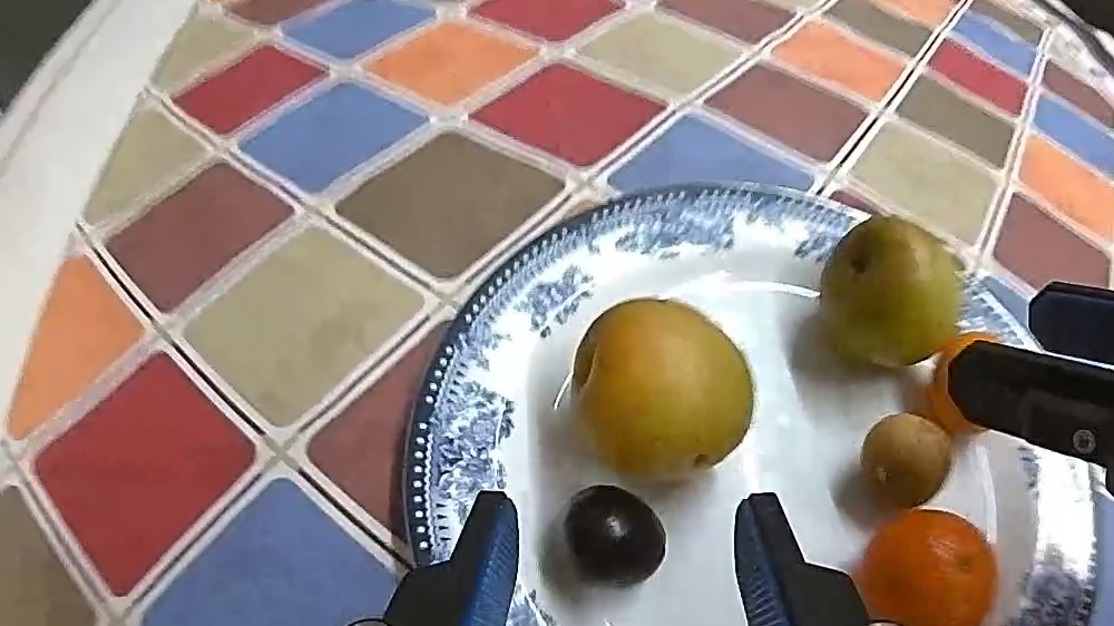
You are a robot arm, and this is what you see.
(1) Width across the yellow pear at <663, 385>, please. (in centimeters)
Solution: Approximately 4.8 centimeters
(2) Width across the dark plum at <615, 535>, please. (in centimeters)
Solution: Approximately 2.5 centimeters
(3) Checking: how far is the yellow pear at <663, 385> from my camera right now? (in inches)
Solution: Approximately 6.4 inches
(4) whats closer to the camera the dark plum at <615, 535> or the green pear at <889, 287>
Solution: The dark plum
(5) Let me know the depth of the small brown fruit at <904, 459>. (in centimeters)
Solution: Approximately 18.0 centimeters
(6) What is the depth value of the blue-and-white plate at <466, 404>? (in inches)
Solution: Approximately 7.5 inches
